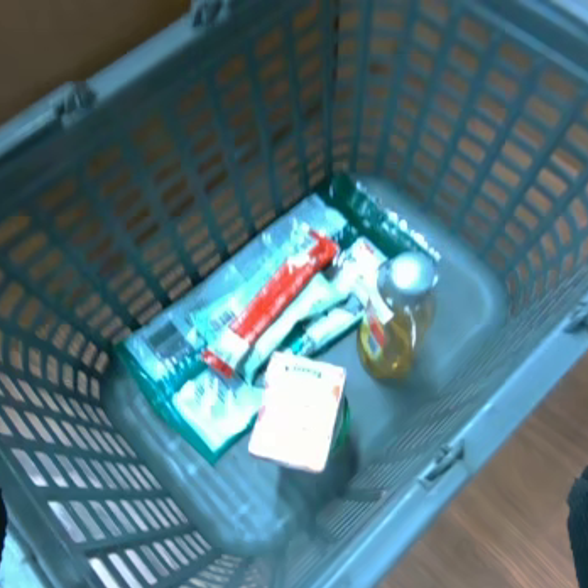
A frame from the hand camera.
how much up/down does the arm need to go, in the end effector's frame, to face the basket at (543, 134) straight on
up 11 millimetres

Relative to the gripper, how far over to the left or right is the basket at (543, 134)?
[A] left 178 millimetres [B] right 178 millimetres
B

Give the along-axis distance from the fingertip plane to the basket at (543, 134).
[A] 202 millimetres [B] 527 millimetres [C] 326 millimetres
C

